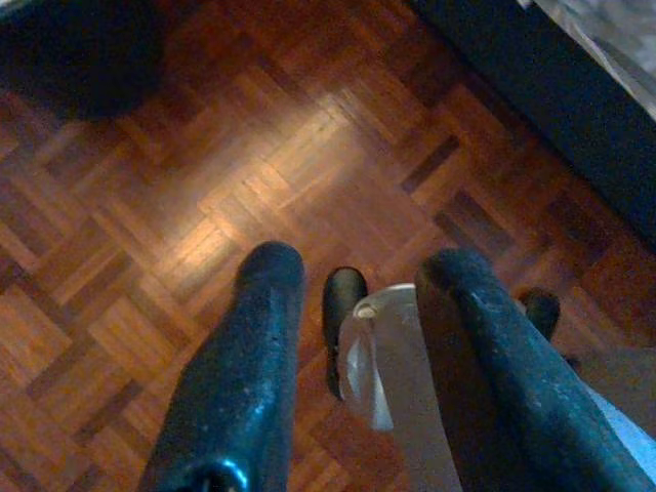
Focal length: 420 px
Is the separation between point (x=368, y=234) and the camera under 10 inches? no
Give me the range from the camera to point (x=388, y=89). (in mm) 670 millimeters
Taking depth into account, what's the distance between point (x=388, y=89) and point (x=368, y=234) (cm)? 24 centimeters
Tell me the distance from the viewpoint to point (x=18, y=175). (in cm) 65 centimeters
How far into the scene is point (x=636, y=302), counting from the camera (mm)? 667 millimeters
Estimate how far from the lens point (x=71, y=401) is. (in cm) 62 centimeters
